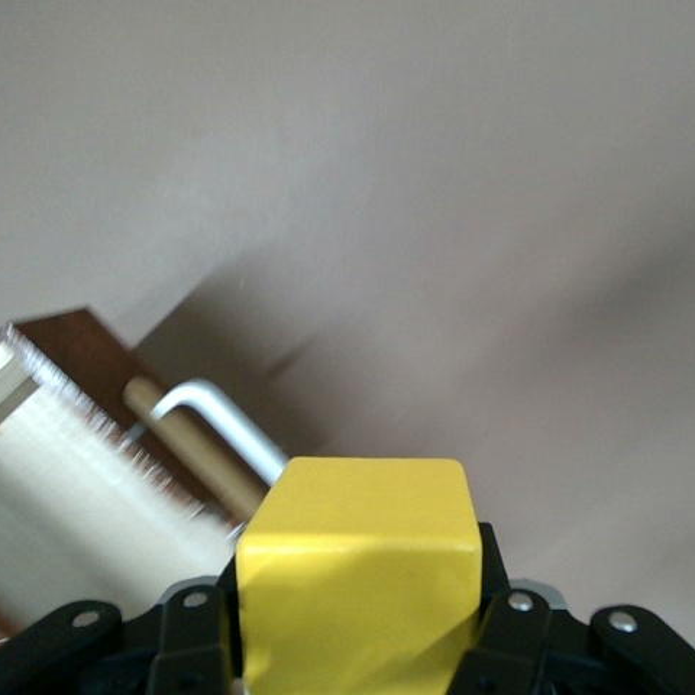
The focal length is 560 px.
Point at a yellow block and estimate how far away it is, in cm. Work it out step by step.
Location: (359, 549)
Endpoints: (238, 576), (479, 576)
Apparent size = 479 - 238 = 241 px
Actual size ≈ 5.2 cm
Depth = focal length × actual size / apparent size = 560 × 5.2 / 241 = 12.1 cm
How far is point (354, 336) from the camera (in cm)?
47.6
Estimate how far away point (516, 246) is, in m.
0.46
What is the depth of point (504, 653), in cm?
9.4
